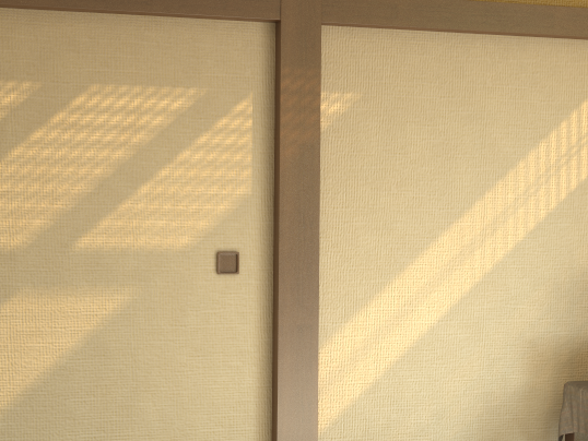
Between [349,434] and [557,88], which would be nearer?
[349,434]

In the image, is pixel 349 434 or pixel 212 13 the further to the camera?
pixel 349 434

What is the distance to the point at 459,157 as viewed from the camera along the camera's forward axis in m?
4.63

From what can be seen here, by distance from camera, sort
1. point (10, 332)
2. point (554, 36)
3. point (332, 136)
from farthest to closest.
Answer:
point (554, 36), point (332, 136), point (10, 332)

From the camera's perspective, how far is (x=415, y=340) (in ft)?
15.0

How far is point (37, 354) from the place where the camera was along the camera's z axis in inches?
159

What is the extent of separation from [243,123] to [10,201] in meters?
1.07

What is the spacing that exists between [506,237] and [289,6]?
1517 millimetres

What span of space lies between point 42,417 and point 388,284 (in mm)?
1664

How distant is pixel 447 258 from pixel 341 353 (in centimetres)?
68

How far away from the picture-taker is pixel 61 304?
13.4 ft

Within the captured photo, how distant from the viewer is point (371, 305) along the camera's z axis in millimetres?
4505

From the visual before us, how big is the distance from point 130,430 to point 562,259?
2216 millimetres

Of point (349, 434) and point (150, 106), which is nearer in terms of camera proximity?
point (150, 106)

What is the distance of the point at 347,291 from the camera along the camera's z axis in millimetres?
4466

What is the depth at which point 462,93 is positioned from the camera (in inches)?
182

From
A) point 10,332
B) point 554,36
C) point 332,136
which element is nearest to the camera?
point 10,332

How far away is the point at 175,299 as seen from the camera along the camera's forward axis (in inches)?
166

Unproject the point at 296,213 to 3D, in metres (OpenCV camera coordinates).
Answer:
(0.01, -0.03, 4.31)

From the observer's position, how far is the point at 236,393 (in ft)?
14.2

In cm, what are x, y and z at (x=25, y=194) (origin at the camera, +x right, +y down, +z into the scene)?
(-113, -11, 402)

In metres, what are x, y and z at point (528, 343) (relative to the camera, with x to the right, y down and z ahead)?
(1.11, 0.59, 4.76)

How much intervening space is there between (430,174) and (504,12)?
0.83 m
